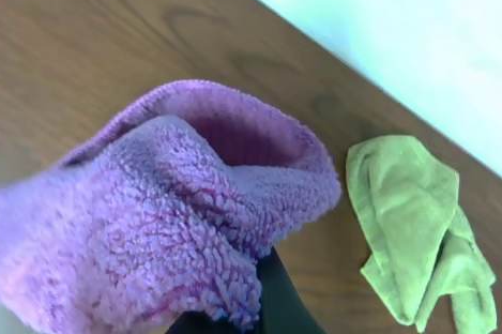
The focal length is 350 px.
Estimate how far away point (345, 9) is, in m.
0.49
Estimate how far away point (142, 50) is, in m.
0.44
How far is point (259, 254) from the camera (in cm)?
8.1
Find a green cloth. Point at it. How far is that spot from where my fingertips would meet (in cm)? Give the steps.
Where the fingertips would meet: at (242, 267), depth ≈ 9.5 cm
Green cloth: at (425, 264), depth ≈ 46.4 cm
Forward = object depth − fingertip depth = 46.4 − 9.5 = 36.9 cm
Right of the fingertips ≈ 24.6 cm
Down from the fingertips ≈ 13.4 cm
Total distance = √(forward² + right² + down²) = √(36.9² + 24.6² + 13.4²) = 46.3 cm
